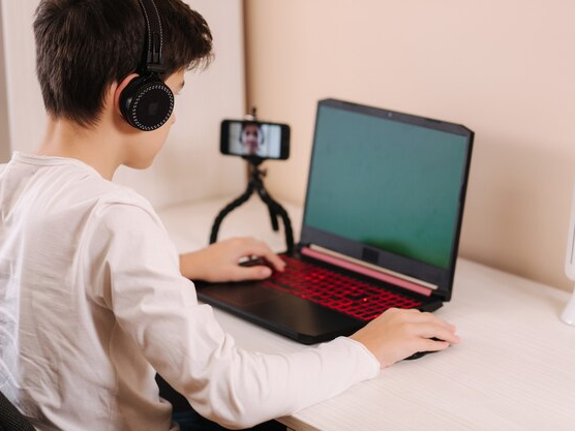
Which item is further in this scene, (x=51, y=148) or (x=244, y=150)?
(x=244, y=150)

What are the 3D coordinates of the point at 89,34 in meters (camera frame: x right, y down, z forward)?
(-0.24, -0.22, 1.07)

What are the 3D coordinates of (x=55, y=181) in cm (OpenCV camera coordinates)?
(-28, -4, 108)

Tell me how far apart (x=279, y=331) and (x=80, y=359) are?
359 mm

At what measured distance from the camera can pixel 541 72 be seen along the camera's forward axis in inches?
59.0

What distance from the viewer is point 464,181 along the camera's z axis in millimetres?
1402

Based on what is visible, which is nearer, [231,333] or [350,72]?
[231,333]

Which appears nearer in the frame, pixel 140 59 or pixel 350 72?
pixel 140 59

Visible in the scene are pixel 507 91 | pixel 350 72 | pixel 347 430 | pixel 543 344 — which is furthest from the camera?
pixel 350 72

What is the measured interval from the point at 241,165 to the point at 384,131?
0.65 m

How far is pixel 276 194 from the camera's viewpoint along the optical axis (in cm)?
209

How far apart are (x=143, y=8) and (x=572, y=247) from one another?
2.48 feet

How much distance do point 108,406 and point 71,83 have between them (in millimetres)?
404

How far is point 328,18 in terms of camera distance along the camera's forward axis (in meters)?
1.87

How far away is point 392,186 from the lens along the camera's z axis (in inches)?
59.9

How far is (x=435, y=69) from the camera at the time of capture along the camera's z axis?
1.67 m

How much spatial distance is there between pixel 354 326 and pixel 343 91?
0.70 metres

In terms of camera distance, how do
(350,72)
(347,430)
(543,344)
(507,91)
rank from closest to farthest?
(347,430) → (543,344) → (507,91) → (350,72)

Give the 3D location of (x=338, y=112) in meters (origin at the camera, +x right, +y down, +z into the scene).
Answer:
(0.09, -0.19, 1.60)

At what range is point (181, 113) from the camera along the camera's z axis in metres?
1.95

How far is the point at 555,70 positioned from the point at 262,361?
2.46ft

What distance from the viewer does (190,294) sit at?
3.44ft

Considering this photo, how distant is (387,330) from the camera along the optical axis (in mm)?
1225
